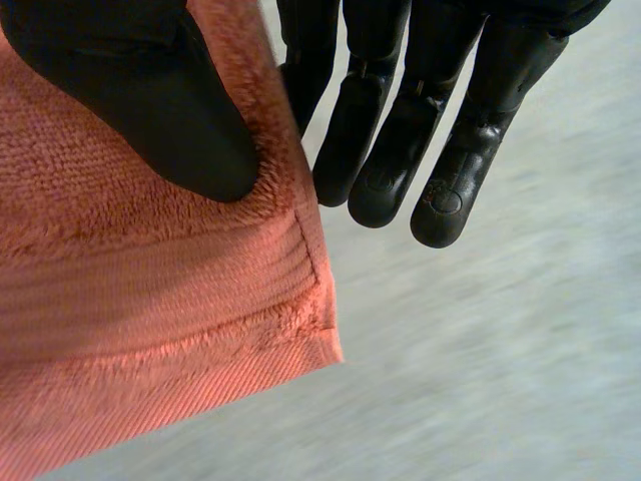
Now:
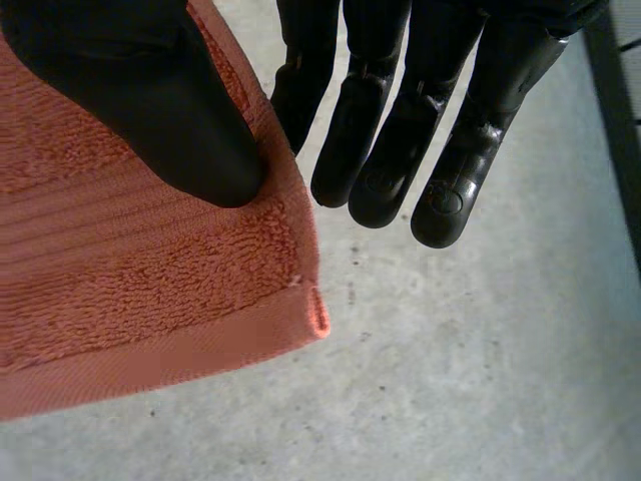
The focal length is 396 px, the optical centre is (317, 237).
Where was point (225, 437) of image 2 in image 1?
[427, 361]
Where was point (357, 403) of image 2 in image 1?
[562, 334]
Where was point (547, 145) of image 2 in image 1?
out of view
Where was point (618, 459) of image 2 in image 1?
out of view
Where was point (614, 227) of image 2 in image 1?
out of view
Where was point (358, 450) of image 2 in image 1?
[566, 384]
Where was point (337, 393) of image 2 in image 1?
[538, 322]
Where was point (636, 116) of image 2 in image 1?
out of view
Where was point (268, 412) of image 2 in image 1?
[467, 339]
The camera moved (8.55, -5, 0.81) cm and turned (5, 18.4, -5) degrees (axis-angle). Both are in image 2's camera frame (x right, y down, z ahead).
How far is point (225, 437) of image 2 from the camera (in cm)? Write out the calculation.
In image 1: (427, 361)
Lens distortion: small
Corrected for the turn = (427, 361) rotated by (-5, -18.4, 5) degrees = (286, 399)
Parallax in x = 286 - 225 = 61 px
Pixels from centre = 286 - 317 = -31 px
Depth = (focal length * move right - pixels from centre * move ahead) / parallax = (396 * 8.55 - (-31) * 0.81) / 61 = (3385.8 - (-25.11)) / 61 = 3410.91 / 61 = 55.9 cm
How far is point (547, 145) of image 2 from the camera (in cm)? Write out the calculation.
In image 1: out of view, so can't triangulate
Estimated depth ≈ 90.2 cm
